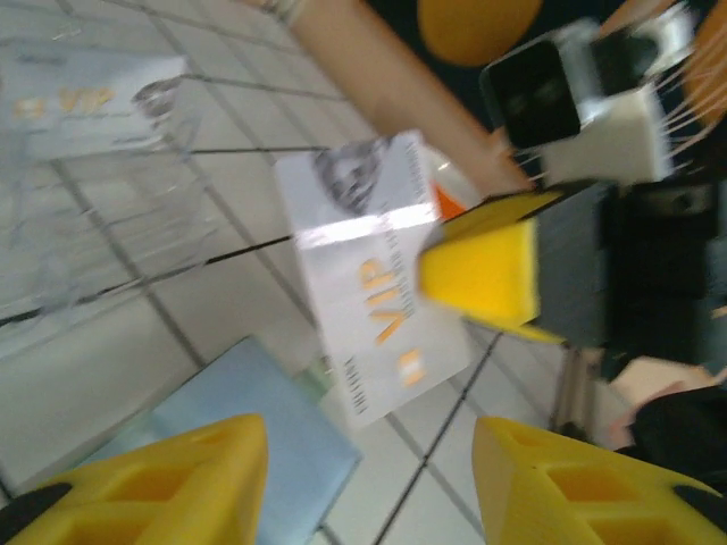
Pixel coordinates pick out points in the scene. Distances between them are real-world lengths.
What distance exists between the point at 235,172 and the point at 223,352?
0.184m

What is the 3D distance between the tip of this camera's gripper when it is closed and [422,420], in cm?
26.5

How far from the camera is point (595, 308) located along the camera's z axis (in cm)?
15.9

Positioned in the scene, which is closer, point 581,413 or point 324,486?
point 324,486

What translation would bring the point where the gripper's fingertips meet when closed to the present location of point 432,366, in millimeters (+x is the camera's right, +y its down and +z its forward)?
(23, -2, 63)

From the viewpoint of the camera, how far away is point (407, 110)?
716mm

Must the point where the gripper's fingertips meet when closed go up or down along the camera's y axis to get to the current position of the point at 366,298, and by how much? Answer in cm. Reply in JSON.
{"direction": "up", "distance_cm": 2.7}

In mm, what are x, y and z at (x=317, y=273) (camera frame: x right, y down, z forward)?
(-13, -1, 133)

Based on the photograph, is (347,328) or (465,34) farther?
(465,34)

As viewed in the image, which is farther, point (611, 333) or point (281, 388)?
point (281, 388)

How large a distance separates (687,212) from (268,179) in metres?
0.332

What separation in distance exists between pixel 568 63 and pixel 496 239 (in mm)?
85

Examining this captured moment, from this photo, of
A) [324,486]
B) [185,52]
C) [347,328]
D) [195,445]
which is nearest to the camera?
[195,445]

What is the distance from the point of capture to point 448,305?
0.490ft

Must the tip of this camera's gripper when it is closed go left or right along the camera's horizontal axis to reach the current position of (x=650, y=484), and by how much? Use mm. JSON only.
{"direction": "right", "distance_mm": 40}

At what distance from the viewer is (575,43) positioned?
0.170 metres

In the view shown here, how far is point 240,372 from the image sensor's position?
0.249 m

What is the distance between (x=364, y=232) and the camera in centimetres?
14.0

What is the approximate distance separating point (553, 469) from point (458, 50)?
2.309 ft

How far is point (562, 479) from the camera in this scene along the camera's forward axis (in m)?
0.070

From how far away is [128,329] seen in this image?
9.28 inches

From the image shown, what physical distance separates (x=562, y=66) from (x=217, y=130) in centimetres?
32.1

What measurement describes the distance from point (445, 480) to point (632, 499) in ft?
0.921

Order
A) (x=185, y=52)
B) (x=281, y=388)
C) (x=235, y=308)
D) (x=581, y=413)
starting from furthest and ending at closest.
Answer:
(x=581, y=413)
(x=185, y=52)
(x=235, y=308)
(x=281, y=388)

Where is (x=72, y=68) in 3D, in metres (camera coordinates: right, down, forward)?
(-0.123, -0.088, 0.189)

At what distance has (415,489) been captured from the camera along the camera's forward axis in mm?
296

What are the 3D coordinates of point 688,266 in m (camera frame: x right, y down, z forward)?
(0.112, -0.003, 0.153)
